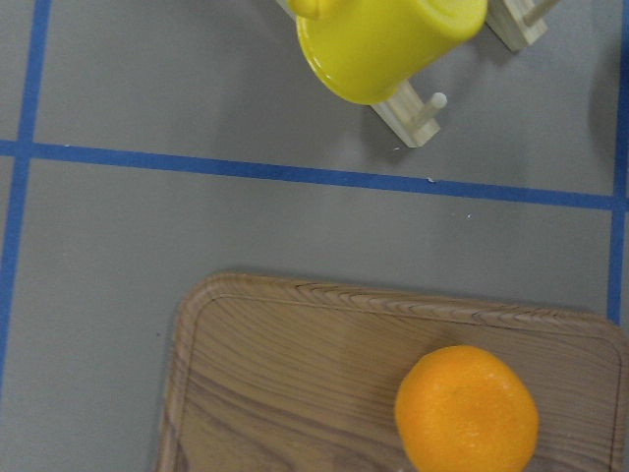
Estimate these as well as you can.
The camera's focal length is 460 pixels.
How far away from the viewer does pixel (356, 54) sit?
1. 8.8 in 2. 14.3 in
1. 8.8 in
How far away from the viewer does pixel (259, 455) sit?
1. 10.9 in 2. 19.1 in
1. 10.9 in
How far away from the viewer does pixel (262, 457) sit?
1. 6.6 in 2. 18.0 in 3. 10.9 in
3. 10.9 in
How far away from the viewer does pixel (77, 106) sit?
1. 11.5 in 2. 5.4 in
1. 11.5 in
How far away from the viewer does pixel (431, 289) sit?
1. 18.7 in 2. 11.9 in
2. 11.9 in
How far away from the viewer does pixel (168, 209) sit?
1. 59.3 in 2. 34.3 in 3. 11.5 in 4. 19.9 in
3. 11.5 in
